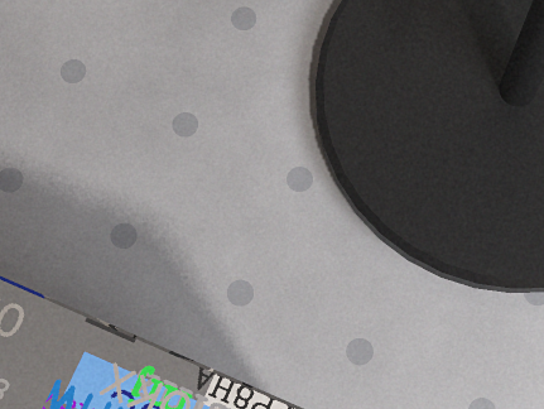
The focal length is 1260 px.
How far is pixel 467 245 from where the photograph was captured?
0.459 metres

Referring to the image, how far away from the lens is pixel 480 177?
46.6 cm

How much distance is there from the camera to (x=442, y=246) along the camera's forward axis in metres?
0.459

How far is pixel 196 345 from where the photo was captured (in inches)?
18.35

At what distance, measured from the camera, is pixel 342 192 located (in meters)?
0.476

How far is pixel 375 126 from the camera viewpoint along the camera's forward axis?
47.3cm

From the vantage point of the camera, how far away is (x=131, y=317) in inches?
18.50

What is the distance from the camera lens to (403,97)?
0.475 m

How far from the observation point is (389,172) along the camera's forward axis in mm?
468
